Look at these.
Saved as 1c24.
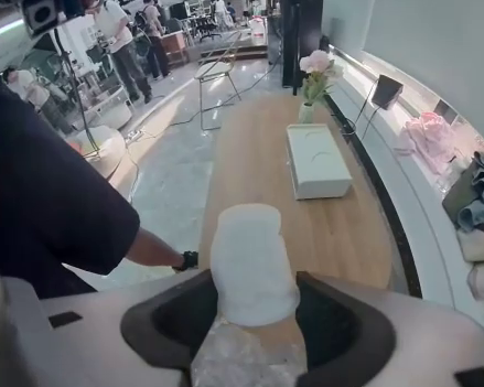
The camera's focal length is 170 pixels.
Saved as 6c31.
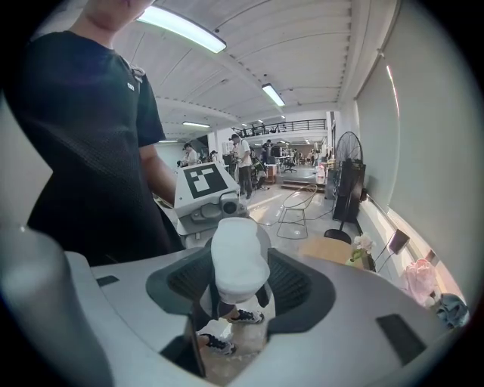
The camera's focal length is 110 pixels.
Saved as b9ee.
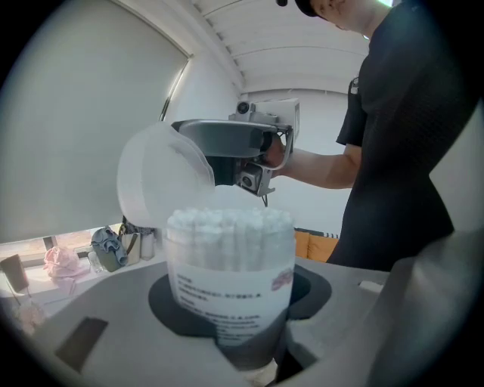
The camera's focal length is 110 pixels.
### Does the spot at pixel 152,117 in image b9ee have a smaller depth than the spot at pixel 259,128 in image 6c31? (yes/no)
yes

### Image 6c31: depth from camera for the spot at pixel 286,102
around 283.5 centimeters

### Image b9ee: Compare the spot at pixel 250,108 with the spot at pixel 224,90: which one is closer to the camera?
the spot at pixel 250,108

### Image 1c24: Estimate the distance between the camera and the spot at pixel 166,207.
around 106.9 centimeters

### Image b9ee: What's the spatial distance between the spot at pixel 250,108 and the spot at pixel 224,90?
around 182.4 centimeters

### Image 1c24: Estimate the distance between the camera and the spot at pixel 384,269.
around 30.6 centimeters

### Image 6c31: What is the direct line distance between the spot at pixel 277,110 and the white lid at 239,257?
around 457.0 centimeters

